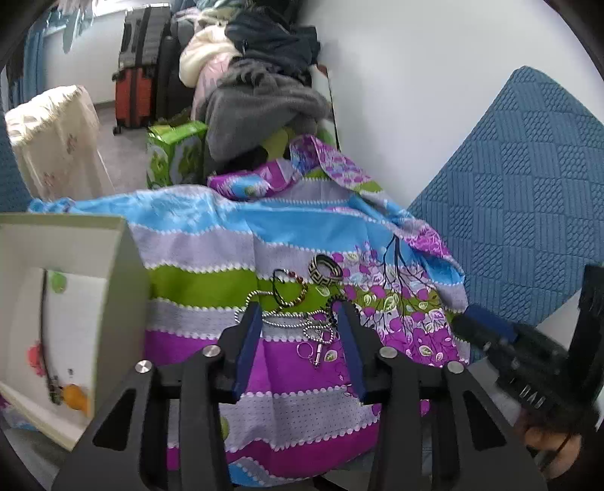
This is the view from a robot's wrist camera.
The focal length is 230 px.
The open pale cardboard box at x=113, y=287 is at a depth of 0.117 m.
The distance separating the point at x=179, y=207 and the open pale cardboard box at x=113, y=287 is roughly 0.209 m.
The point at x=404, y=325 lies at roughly 0.317 m from the camera.
